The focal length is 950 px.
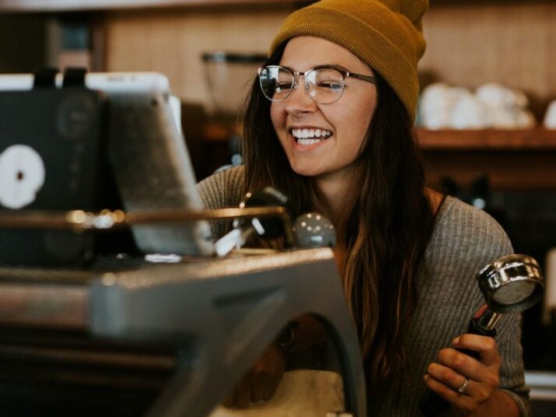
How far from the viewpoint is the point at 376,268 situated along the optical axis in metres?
1.58

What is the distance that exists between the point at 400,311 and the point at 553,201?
1.50m

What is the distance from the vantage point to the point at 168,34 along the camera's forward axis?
3322 millimetres

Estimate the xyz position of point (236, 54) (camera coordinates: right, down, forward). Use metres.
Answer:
(-0.14, -0.51, 3.17)

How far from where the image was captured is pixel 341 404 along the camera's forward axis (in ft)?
3.45

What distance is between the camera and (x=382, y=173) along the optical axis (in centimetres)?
166

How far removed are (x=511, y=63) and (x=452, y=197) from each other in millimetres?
1337

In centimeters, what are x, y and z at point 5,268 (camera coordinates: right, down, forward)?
(-24, 5, 85)

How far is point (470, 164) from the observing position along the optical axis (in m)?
2.98

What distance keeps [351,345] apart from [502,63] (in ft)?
6.88

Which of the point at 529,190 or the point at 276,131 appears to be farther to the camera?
the point at 529,190

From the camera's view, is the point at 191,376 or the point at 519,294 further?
the point at 519,294

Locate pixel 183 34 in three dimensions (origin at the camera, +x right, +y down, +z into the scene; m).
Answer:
(-0.33, -0.60, 3.30)

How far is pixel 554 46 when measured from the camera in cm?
288

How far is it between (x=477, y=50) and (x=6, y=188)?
2.27 meters

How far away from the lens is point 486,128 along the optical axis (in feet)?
8.83

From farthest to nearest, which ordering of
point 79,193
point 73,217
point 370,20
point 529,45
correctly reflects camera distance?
point 529,45 > point 370,20 > point 79,193 > point 73,217

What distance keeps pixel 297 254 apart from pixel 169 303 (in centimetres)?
24

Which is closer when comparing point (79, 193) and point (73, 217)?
point (73, 217)

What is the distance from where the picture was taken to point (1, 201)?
0.93 m

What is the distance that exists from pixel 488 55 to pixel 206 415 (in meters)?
2.41

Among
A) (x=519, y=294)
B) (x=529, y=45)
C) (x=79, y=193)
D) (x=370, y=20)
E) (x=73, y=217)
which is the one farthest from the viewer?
(x=529, y=45)

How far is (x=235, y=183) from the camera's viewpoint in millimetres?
1815
